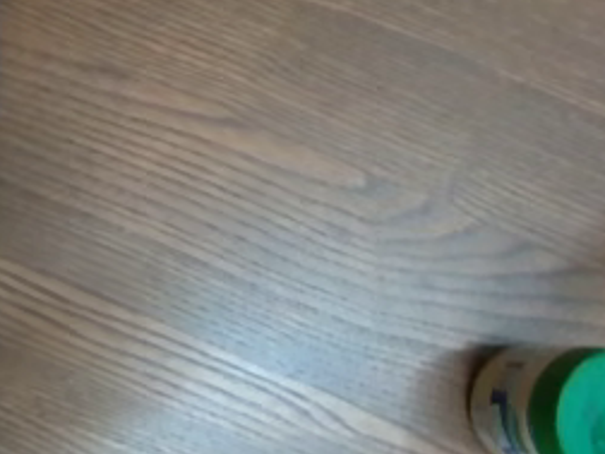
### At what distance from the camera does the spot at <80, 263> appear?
16.1 in.

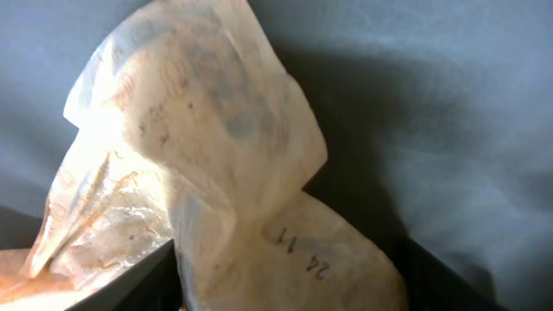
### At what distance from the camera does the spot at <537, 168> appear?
3.0 in.

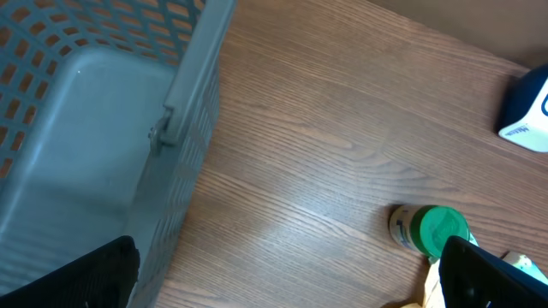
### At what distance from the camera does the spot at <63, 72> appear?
15.9 in.

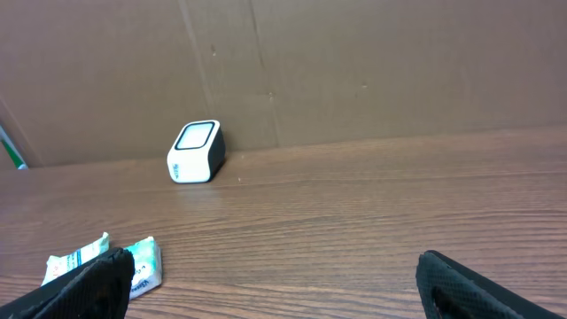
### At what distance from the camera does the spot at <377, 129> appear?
23.4 in.

